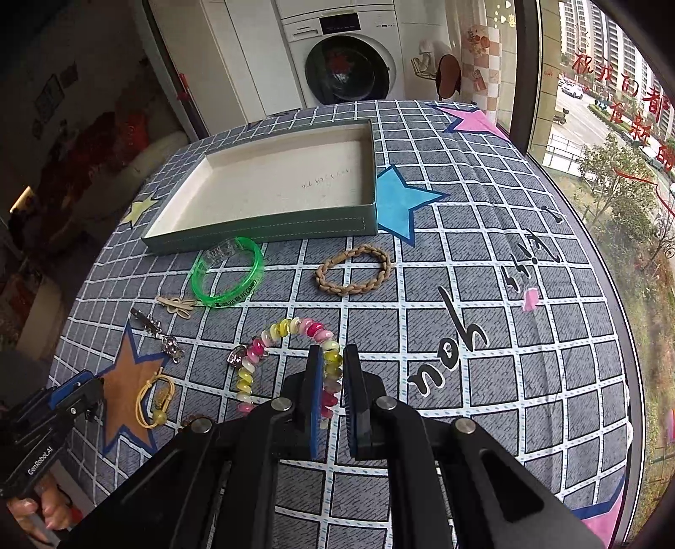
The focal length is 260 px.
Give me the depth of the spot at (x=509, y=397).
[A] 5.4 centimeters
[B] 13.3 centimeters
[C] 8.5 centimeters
[B]
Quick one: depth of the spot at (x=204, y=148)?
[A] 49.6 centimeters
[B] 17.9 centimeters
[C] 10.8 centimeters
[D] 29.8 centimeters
[A]
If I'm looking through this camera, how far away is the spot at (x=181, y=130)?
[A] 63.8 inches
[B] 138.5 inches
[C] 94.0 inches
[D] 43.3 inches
[D]
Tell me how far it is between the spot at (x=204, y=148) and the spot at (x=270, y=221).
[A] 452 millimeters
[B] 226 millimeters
[A]
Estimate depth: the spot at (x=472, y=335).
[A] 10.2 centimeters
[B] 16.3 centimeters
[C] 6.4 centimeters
[B]
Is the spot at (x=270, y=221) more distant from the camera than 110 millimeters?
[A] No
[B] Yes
[B]
